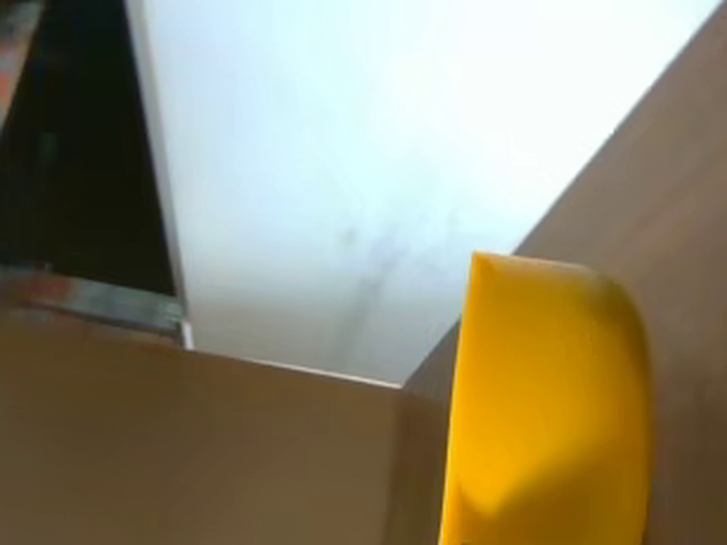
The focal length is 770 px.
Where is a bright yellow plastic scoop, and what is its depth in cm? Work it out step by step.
Location: (548, 453)
Edges: (451, 433), (649, 453)
Span in pixels = √((649 − 451)² + (453 − 433)²) = 199 px
Physical span ≈ 2.9 cm
Depth = focal length × physical span / span in pixels = 770 × 2.9 / 199 = 11.2 cm
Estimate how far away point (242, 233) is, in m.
0.87
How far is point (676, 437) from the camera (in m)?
0.42
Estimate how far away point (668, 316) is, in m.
0.46
